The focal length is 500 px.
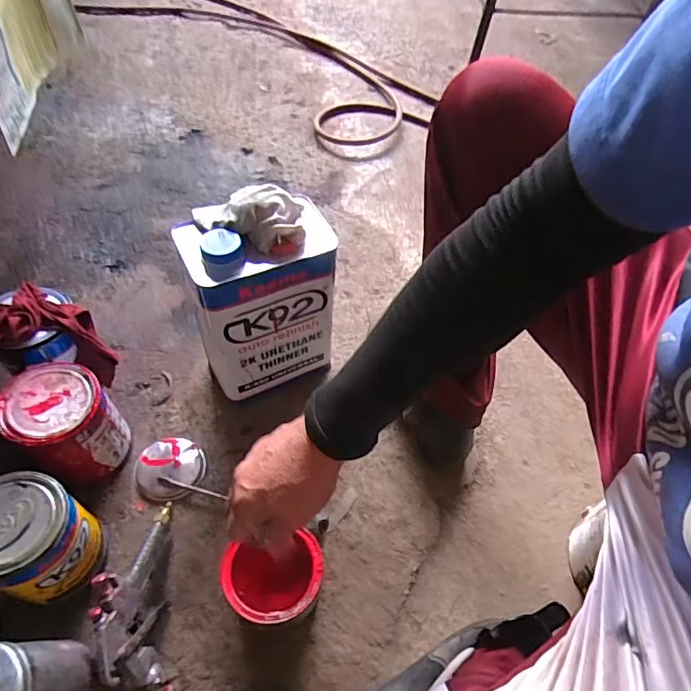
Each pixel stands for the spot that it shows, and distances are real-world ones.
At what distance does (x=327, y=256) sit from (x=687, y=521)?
0.44 meters

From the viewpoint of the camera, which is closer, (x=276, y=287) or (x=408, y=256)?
(x=276, y=287)

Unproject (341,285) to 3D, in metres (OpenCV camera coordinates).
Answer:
(-0.006, -0.103, 0.888)

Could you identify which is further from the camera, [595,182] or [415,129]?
[415,129]

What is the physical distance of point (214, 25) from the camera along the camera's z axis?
1469 mm

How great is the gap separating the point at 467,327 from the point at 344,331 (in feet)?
1.62

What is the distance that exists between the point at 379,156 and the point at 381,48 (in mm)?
519

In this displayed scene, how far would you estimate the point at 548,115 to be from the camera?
440mm

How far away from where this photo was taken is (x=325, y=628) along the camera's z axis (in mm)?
571

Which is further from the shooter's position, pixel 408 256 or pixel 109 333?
pixel 408 256

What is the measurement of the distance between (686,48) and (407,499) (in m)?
0.57

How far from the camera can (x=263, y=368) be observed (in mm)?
686

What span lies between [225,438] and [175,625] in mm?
237

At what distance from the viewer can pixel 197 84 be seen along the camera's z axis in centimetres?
128.9

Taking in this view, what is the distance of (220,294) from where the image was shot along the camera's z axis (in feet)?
1.81

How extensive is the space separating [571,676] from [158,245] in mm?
896

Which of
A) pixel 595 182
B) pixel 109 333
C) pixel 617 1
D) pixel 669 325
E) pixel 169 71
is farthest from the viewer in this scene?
pixel 617 1

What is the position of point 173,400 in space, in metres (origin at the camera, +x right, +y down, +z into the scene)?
(-0.246, 0.082, 0.734)

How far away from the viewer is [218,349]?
0.61 meters

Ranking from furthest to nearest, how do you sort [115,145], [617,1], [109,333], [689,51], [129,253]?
[617,1] → [115,145] → [129,253] → [109,333] → [689,51]

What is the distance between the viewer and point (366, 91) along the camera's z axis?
4.328 feet

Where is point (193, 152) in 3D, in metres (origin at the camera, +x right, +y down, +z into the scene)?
(-0.318, -0.401, 1.110)

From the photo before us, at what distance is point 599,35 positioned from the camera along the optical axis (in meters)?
1.50
